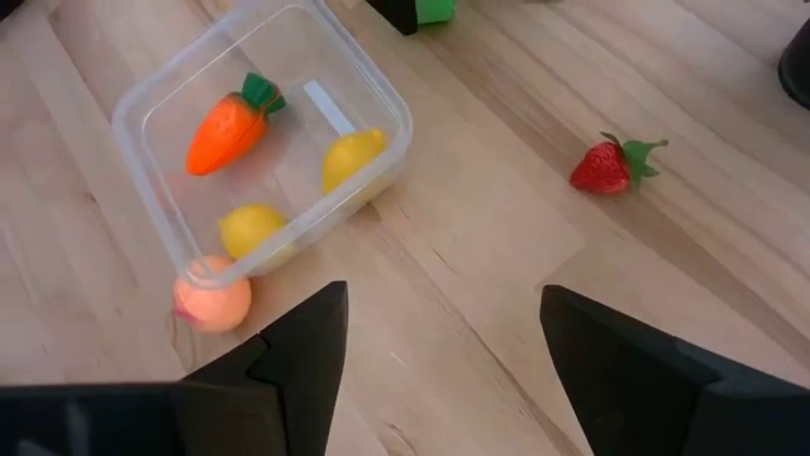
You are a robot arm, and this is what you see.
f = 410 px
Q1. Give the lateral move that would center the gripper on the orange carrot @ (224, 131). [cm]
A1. Should be 14.2 cm to the left.

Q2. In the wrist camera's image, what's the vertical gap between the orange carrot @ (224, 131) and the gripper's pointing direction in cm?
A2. Around 1.9 cm up, I think.

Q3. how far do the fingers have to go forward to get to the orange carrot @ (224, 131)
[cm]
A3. 21.1 cm or so.

